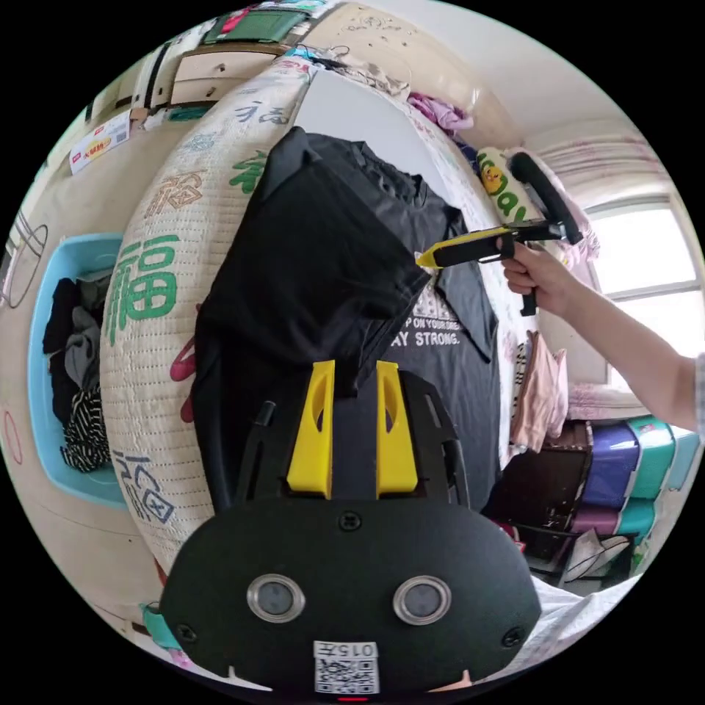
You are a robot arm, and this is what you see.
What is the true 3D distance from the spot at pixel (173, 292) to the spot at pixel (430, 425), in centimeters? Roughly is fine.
About 24 centimeters.

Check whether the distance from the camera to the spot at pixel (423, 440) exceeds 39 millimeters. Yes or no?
Yes

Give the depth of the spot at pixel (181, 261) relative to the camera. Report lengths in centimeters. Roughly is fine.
Somewhere near 15 centimeters.

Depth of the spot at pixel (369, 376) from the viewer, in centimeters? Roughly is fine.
It's roughly 23 centimeters from the lens.

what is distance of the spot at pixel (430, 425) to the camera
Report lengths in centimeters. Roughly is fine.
Somewhere near 8 centimeters.

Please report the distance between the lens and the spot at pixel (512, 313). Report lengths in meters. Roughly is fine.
I'd say 0.66 meters.

